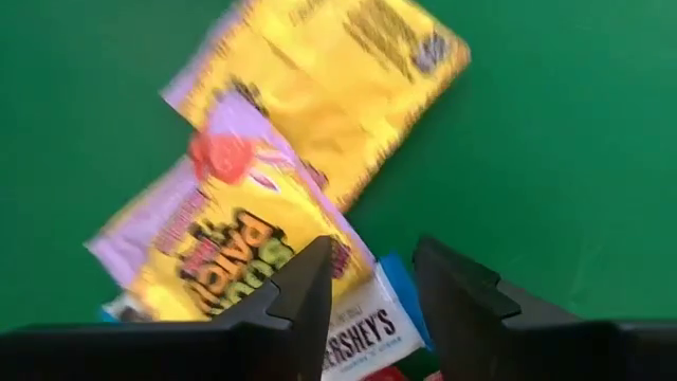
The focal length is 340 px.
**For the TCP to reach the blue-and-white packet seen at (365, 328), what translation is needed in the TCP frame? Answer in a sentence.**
It's 4mm left, 24mm down and 8mm back.

